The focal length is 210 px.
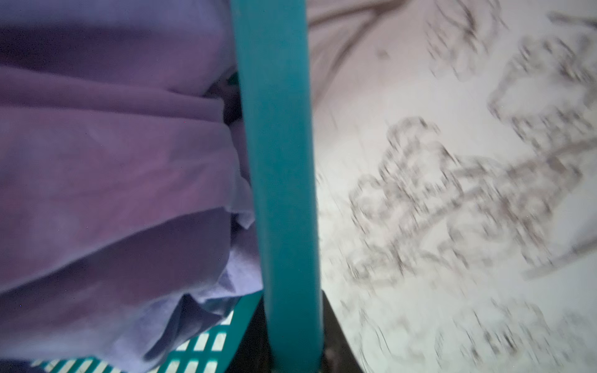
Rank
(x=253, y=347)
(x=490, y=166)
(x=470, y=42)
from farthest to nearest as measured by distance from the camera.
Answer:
(x=490, y=166), (x=470, y=42), (x=253, y=347)

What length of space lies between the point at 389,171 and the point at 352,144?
3.8 cm

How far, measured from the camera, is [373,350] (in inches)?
8.58

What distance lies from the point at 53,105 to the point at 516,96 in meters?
0.269

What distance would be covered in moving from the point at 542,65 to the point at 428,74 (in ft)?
0.268

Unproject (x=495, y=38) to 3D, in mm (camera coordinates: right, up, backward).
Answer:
(142, 100, -154)

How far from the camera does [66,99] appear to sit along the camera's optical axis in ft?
0.226

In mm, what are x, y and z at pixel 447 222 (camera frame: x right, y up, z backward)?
(130, -29, -187)

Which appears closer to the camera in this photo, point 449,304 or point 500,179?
point 500,179

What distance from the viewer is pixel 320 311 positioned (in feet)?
0.207

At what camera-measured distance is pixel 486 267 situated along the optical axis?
19.7cm

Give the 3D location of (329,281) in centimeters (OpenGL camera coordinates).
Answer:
(2.9, -8.4, -20.0)

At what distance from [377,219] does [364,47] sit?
12.7 cm

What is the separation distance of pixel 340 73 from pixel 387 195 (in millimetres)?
100

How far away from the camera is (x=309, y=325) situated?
0.205 ft

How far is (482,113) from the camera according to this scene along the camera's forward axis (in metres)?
0.166

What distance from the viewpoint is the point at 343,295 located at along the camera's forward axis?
0.667 ft

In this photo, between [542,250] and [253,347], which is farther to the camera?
[542,250]

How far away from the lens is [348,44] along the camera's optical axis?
0.154 meters

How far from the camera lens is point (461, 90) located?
0.162 meters

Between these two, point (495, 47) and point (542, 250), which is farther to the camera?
point (542, 250)

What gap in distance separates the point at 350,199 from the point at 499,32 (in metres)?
0.154

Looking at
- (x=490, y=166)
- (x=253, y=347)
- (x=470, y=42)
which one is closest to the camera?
(x=253, y=347)
